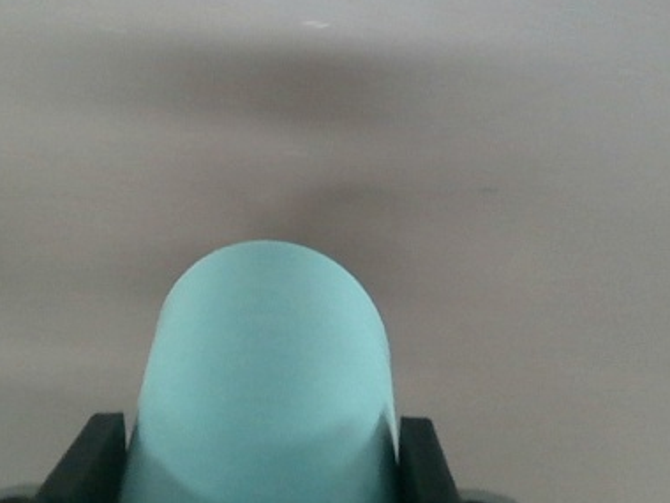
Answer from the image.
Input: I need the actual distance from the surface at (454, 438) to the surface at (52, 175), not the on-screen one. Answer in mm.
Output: 241
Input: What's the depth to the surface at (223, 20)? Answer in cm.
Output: 28.9
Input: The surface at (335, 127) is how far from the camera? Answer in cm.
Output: 30.7
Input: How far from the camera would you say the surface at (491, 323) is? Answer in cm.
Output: 34.3
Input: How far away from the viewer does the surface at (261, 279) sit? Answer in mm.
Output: 174
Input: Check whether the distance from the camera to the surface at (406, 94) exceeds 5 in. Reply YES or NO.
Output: YES.
